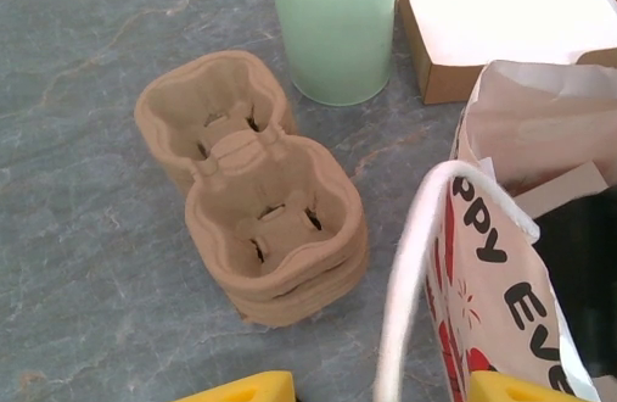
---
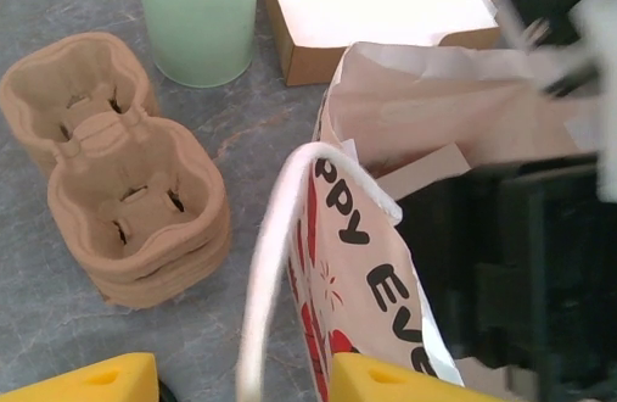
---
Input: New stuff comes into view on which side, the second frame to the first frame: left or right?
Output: left
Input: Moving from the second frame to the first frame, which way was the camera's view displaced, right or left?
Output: left
